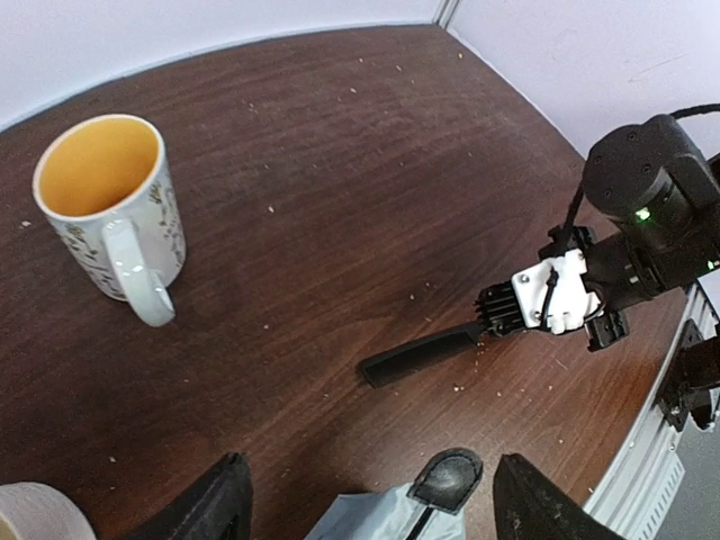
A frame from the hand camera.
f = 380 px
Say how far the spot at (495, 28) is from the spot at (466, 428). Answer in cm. The distance separating the spot at (495, 28) and the spot at (466, 428) is roughly 72.2cm.
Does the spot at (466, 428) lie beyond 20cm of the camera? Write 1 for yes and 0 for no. 1
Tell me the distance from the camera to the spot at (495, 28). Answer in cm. The distance from the camera to the spot at (495, 28) is 61.2cm.
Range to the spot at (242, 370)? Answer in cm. The depth of the spot at (242, 370) is 27.0cm.
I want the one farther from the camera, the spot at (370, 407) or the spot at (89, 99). Of the spot at (370, 407) and the spot at (89, 99), the one sitting further away is the spot at (89, 99).
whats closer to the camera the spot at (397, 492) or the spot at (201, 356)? The spot at (397, 492) and the spot at (201, 356) differ in depth, and the closer of them is the spot at (397, 492).
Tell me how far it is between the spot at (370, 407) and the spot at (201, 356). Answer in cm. The Euclidean distance from the spot at (370, 407) to the spot at (201, 356) measures 13.6cm.
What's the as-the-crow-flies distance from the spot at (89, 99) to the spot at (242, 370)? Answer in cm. Going straight from the spot at (89, 99) to the spot at (242, 370) covers 38.7cm.
